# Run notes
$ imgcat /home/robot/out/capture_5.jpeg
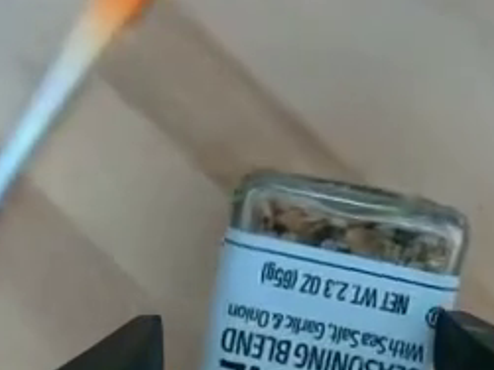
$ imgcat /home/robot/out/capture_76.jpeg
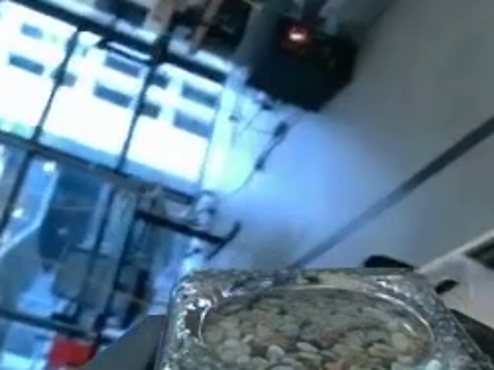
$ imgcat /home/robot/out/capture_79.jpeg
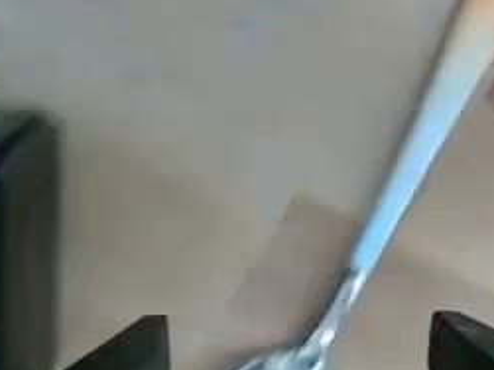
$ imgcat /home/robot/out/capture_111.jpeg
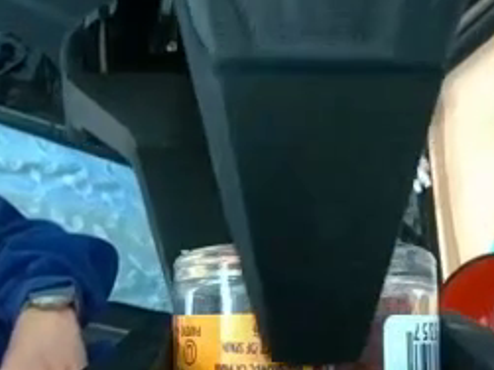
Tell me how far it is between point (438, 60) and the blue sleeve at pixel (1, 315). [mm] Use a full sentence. Measured in 3D, the distance from point (438, 60) to the blue sleeve at pixel (1, 315) is 636 millimetres.
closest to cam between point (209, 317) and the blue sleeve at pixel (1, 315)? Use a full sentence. Checking point (209, 317) against the blue sleeve at pixel (1, 315), the one with less depth is point (209, 317).
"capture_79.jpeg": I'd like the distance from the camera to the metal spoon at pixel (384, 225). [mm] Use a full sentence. The depth of the metal spoon at pixel (384, 225) is 120 millimetres.
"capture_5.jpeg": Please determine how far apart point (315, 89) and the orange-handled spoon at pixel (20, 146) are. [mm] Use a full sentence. distance from point (315, 89) to the orange-handled spoon at pixel (20, 146) is roughly 72 millimetres
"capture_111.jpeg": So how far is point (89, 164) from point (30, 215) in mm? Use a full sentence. Point (30, 215) lies at a distance from point (89, 164) of about 418 millimetres.
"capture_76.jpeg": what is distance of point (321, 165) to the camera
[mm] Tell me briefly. Point (321, 165) has a depth from the camera of 3622 millimetres.
